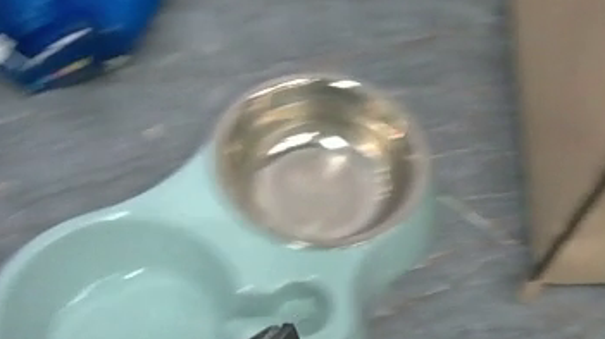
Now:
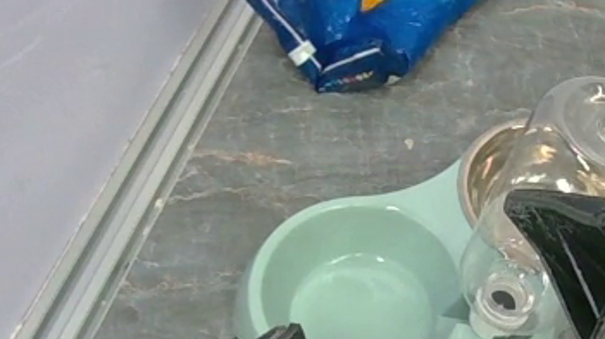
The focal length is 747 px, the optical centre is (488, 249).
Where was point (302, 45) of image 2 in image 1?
out of view
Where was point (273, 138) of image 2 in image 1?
out of view
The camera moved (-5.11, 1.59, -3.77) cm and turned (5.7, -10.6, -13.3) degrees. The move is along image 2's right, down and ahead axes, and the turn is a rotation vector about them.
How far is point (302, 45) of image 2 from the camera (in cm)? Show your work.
In image 1: out of view, so can't triangulate
Depth ≈ 57.2 cm
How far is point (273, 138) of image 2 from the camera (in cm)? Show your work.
In image 1: out of view, so can't triangulate
Depth ≈ 56.6 cm
